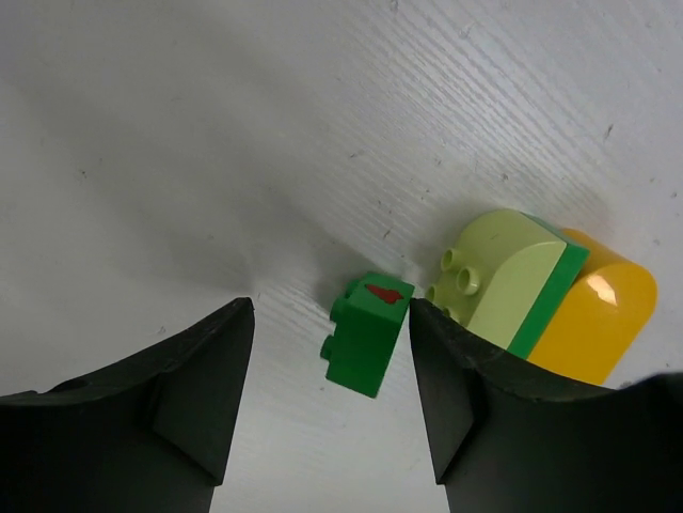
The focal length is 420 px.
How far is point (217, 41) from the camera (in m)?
0.123
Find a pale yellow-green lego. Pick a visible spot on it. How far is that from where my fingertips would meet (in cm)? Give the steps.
Where the fingertips would meet: pixel (328, 308), depth: about 14.9 cm
Pale yellow-green lego: pixel (504, 257), depth: about 13.4 cm
Ahead = object depth - fingertip depth = 13.4 - 14.9 = -1.5 cm
Right of the fingertips: about 5.7 cm
Down from the fingertips: about -1.8 cm
Distance = sqrt(ahead^2 + right^2 + down^2) = sqrt((-1.5)^2 + 5.7^2 + (-1.8)^2) = 6.2 cm
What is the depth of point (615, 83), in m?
0.144
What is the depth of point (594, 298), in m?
0.143
